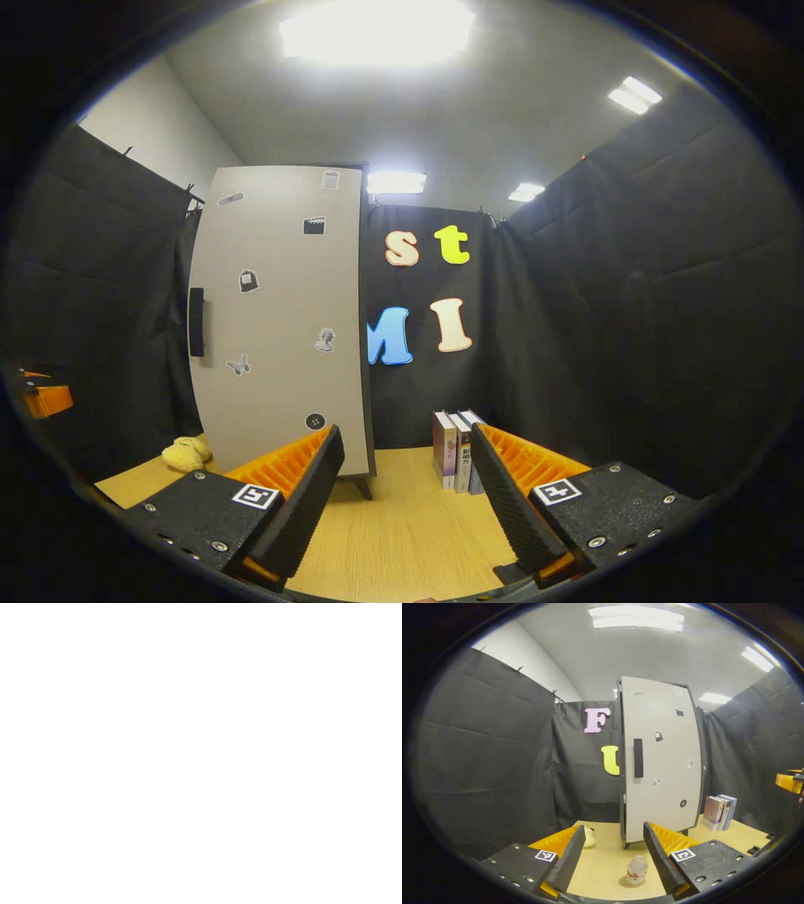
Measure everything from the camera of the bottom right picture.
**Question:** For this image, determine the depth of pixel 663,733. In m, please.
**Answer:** 0.478 m

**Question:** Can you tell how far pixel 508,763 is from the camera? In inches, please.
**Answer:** 29.2 in

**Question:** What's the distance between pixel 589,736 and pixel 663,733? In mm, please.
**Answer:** 872 mm

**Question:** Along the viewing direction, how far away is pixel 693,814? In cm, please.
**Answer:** 44.4 cm

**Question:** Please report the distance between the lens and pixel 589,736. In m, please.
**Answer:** 1.265 m

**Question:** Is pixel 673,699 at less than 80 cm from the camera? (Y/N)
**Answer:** Y

